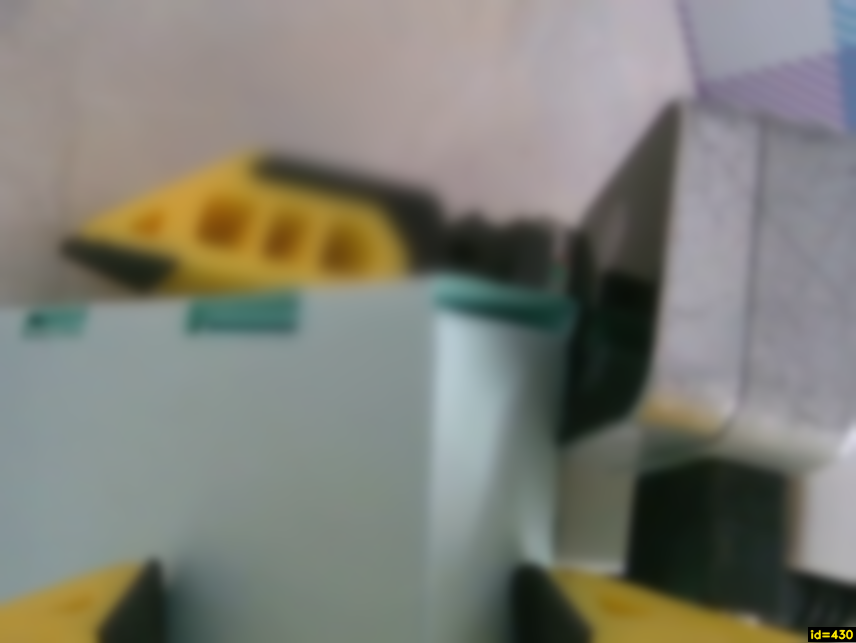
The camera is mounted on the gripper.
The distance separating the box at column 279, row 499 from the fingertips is 2.2 centimeters.
